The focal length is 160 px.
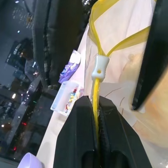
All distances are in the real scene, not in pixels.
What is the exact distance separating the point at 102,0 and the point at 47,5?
0.06m

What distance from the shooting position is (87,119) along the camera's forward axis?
0.07 m

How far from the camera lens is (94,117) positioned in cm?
7.1

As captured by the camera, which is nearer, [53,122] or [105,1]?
[105,1]

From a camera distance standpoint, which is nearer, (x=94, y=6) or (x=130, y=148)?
(x=130, y=148)

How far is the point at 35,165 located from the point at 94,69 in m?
0.40

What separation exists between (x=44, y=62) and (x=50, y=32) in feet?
0.05

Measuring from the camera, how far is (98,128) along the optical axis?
0.07m

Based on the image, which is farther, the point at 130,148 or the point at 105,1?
the point at 105,1

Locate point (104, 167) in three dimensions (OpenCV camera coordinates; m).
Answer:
(0.008, 0.032, 0.062)

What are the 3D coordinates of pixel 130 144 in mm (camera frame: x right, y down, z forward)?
(17, 23, 61)

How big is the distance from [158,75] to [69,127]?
47 millimetres

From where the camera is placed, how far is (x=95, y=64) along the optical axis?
0.08 meters

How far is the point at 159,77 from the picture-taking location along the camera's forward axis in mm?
77

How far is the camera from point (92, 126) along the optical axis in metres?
0.07

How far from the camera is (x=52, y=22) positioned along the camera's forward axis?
73 mm

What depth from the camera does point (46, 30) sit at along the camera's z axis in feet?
0.24
